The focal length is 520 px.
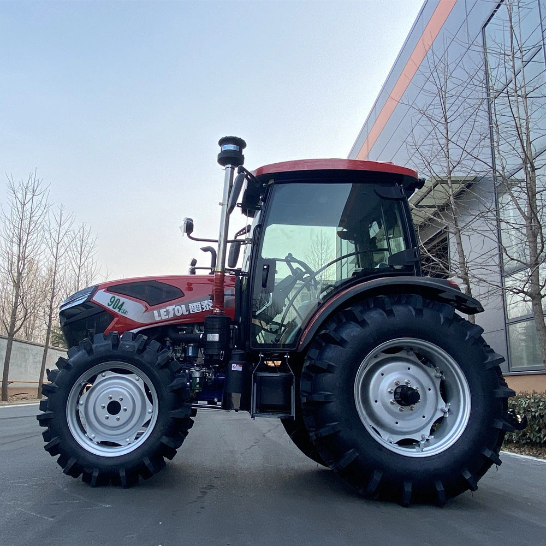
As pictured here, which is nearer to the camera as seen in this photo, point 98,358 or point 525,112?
point 98,358

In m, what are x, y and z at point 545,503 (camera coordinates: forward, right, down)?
(3.88, 2.05, 1.73)

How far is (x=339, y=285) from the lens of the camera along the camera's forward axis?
4.07 metres

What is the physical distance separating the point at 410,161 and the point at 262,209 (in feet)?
26.7

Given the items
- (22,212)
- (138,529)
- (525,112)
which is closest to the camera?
(138,529)

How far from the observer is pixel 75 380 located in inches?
154

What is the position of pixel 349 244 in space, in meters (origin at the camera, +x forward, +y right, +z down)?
(4.22, 0.62, -0.23)

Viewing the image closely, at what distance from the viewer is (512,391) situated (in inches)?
145

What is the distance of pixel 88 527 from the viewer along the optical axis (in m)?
2.92

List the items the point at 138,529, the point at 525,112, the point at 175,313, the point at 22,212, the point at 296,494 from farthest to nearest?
the point at 22,212, the point at 525,112, the point at 175,313, the point at 296,494, the point at 138,529

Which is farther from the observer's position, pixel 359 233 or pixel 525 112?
pixel 525 112

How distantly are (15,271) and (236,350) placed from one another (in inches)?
712

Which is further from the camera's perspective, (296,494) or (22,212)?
(22,212)

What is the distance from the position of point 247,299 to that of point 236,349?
1.37 ft

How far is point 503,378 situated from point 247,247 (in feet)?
7.64

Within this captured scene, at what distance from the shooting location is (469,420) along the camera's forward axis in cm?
352

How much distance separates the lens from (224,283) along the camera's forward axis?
456 cm

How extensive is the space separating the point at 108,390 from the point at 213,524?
4.68 ft

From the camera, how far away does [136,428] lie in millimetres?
3920

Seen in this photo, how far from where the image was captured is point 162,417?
3.81 meters

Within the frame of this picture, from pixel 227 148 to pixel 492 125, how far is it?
6013 millimetres

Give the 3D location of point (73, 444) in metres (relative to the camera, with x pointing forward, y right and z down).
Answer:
(3.79, -1.47, 1.26)

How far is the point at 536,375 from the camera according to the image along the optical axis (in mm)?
10594
